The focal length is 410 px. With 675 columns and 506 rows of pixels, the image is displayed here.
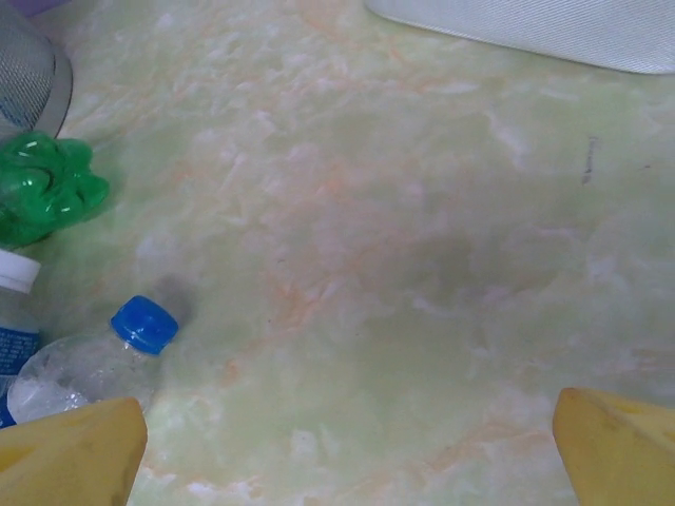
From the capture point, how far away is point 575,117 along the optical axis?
0.208 m

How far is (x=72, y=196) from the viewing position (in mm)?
259

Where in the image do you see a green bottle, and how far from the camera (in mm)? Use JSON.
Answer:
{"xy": [42, 190], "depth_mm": 246}

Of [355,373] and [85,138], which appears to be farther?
[85,138]

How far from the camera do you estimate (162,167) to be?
0.959ft

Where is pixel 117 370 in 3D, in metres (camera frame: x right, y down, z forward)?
(-0.112, 0.059, 0.205)

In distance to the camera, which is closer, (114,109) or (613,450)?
(613,450)

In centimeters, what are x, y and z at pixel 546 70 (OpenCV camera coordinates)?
(11.3, -10.1, 22.3)

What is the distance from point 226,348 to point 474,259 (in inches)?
5.49

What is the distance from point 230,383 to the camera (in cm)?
21.8

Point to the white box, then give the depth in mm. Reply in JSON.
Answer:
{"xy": [538, 25], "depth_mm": 209}

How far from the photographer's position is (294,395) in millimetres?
205

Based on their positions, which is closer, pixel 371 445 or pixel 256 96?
pixel 371 445

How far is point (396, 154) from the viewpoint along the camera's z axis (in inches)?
9.24

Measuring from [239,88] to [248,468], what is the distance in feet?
0.808

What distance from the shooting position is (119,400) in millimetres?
87

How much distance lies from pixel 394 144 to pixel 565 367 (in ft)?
0.471

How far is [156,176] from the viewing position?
29.1 cm

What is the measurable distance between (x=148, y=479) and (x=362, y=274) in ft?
0.511
